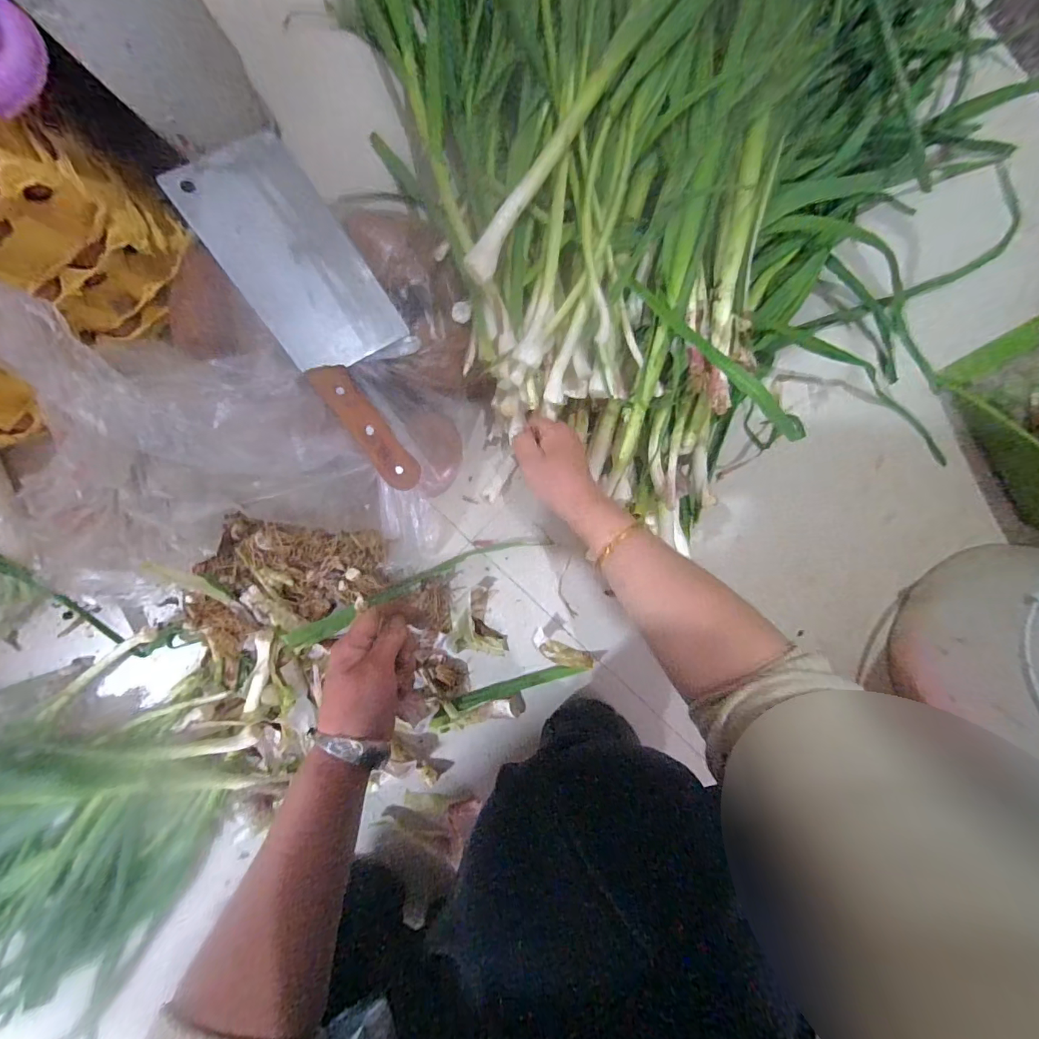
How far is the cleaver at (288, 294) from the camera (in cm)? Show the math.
Endpoints: (180, 165), (418, 482)
True size ~ 33.4 cm
Apparent size = sqrt((418 - 180)**2 + (482 - 165)**2) = 396 px
Focal length ~ 470 px
Distance = focal length * true size / apparent size = 470 * 33.4 / 396 = 39.6 cm
